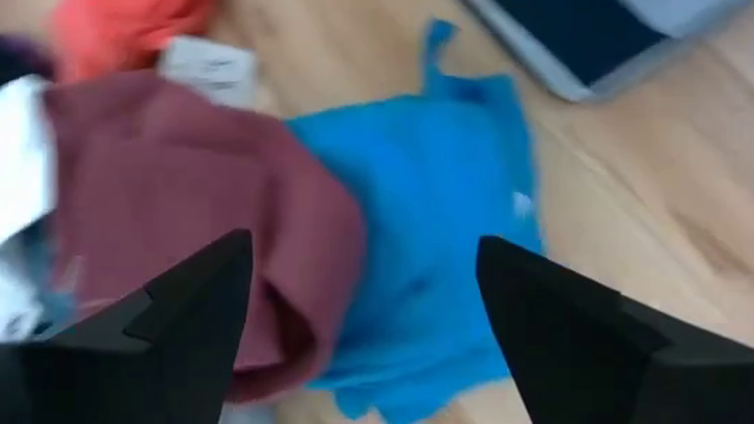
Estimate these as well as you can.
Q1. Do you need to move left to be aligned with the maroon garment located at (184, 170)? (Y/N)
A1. Y

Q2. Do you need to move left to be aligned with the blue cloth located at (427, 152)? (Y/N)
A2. N

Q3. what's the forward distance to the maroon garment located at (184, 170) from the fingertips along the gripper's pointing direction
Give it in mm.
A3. Close to 76 millimetres.

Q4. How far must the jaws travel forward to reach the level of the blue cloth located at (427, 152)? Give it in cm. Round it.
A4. I'd say 9 centimetres.

